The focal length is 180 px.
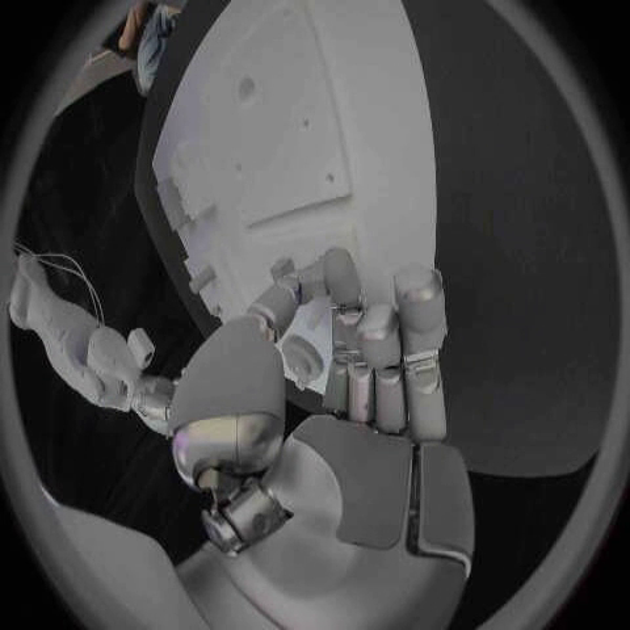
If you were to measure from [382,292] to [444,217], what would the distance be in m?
0.07

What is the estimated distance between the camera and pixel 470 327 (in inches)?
4.44

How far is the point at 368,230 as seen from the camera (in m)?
0.12

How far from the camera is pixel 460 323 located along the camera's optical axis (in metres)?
0.12

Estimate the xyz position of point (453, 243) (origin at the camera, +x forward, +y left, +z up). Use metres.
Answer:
(0.092, -0.089, 0.038)

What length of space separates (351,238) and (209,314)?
1.285ft

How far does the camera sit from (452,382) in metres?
0.15

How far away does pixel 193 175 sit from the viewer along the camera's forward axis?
0.462 ft

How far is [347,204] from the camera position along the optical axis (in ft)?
0.37

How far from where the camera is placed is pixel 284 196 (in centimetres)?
12.1

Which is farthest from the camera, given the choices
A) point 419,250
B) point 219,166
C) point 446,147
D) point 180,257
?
point 180,257

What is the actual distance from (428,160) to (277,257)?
134 millimetres

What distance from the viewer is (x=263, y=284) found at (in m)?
0.20

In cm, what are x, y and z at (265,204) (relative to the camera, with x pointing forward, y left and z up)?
(13.2, 4.1, 7.4)

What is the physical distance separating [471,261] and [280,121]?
150 millimetres

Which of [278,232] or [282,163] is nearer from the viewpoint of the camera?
[282,163]

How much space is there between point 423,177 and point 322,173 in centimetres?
6.3

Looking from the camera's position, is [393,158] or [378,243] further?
[378,243]

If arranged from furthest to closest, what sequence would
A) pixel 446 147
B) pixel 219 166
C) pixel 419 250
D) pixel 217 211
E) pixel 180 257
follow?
pixel 180 257, pixel 217 211, pixel 219 166, pixel 419 250, pixel 446 147

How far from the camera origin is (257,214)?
14.1 centimetres

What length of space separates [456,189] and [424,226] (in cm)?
2.9

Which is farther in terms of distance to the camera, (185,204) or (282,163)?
(185,204)

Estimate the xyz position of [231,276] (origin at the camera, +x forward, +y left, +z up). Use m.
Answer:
(0.220, 0.112, 0.043)
